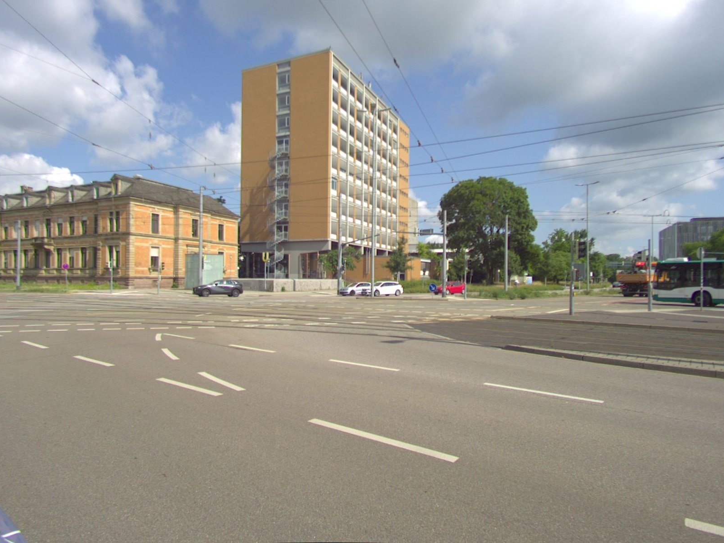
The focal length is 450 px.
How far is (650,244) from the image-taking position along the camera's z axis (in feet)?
79.3

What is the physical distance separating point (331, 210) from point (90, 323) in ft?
200

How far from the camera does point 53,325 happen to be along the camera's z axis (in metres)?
13.8

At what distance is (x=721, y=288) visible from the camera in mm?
29087

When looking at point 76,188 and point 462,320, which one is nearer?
point 462,320

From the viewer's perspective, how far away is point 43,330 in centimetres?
1227

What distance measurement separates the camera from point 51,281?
59.3 metres

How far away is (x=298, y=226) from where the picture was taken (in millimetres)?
75147

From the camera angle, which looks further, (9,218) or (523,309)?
(9,218)

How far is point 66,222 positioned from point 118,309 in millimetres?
46211

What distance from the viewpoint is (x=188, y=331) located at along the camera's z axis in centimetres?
1268

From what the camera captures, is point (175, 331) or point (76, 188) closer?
point (175, 331)

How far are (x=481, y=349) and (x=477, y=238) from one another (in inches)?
2792

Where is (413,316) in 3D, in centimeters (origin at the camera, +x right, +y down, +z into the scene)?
(223, 192, 2007)

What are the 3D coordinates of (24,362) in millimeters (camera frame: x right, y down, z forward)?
(-5821, 1532, 7425)

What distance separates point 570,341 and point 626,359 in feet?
12.4

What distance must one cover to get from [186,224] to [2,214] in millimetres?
30298

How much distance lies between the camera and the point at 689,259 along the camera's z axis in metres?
31.0

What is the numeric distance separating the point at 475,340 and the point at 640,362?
4.19m

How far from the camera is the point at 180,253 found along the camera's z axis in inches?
2298

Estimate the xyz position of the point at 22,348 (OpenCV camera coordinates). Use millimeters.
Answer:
(-7188, 1582, 9120)

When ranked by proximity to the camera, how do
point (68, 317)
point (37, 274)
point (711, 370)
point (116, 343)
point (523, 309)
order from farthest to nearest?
point (37, 274) → point (523, 309) → point (68, 317) → point (116, 343) → point (711, 370)

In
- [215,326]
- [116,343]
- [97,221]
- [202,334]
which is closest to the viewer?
[116,343]
